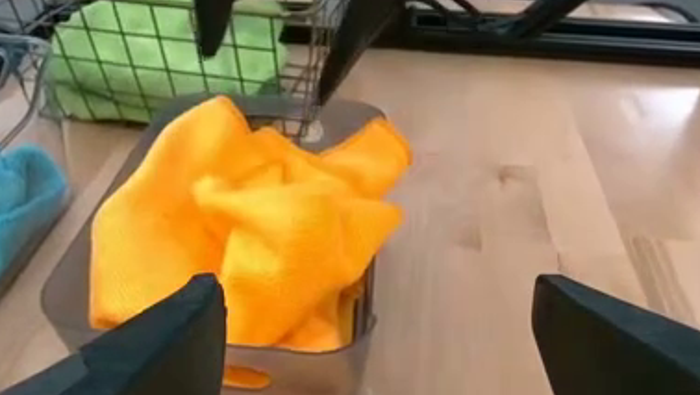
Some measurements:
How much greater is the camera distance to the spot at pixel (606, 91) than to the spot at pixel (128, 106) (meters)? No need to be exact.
0.10
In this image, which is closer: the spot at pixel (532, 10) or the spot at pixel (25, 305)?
spot at pixel (25, 305)
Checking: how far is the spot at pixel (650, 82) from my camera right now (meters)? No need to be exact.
0.60
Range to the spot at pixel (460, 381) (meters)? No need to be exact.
0.31
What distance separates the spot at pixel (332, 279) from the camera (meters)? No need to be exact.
0.27
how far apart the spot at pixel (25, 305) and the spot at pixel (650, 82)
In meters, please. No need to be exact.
0.58
